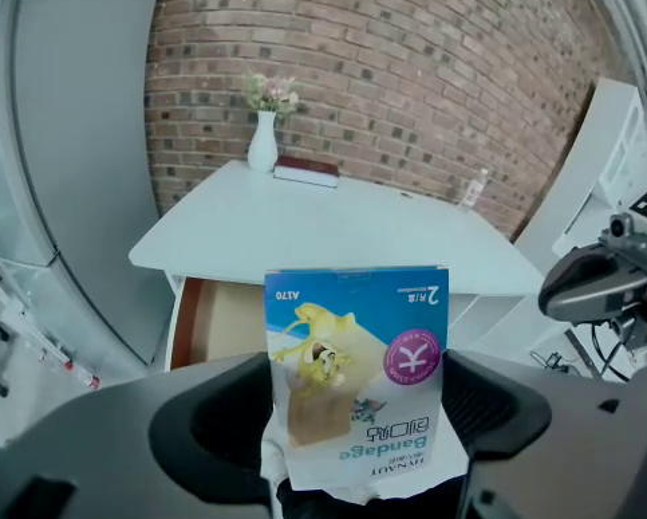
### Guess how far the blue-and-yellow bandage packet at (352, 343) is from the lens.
8.8 cm

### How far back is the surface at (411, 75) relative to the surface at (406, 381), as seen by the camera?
49.8 cm

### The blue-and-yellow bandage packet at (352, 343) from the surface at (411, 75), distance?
97.4 cm

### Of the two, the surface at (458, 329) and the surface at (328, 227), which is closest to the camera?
The surface at (328, 227)

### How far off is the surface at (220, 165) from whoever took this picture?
81.6 cm

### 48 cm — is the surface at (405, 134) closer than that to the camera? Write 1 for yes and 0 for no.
0

